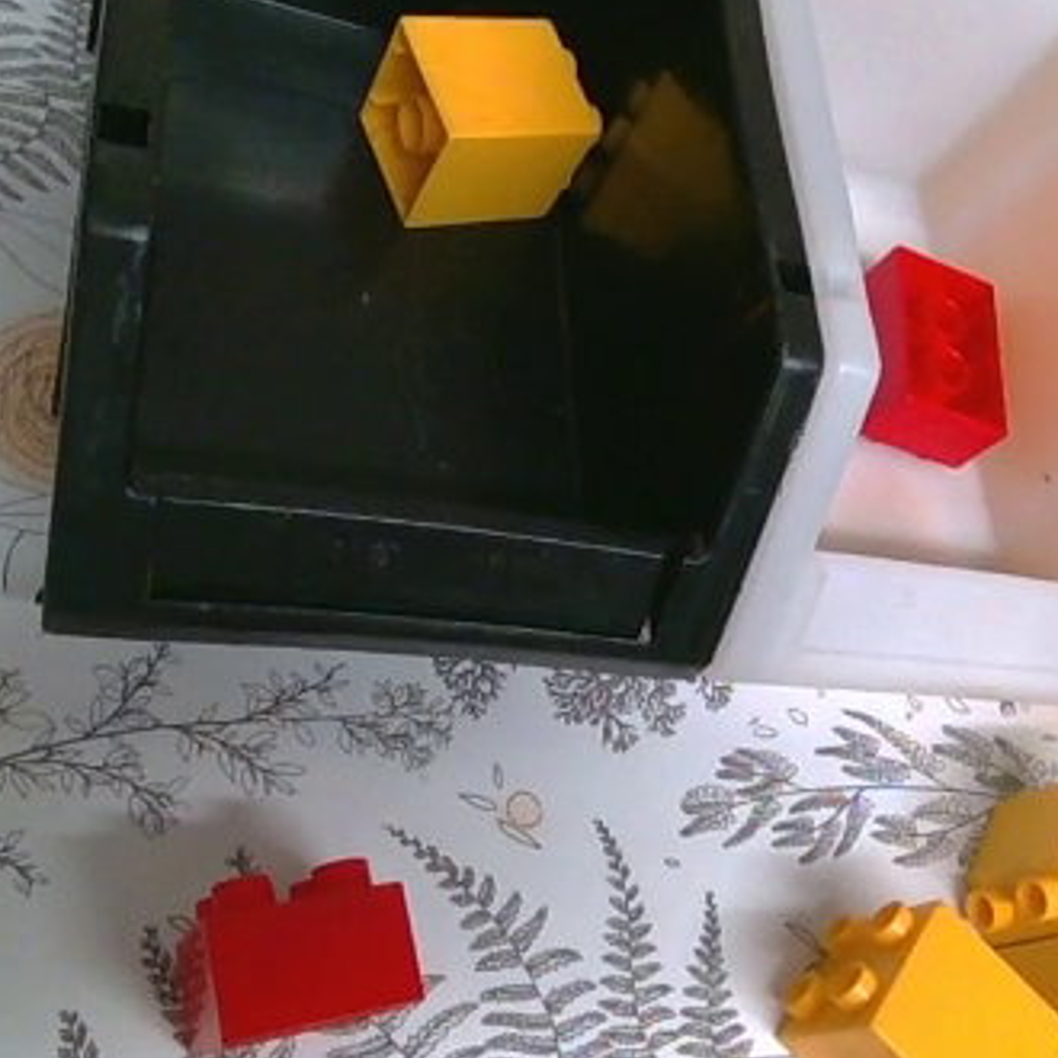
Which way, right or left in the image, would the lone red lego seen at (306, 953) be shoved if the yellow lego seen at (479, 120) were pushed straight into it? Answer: left
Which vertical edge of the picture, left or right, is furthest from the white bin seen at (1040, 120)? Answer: left
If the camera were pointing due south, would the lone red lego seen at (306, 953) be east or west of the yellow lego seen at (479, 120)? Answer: east
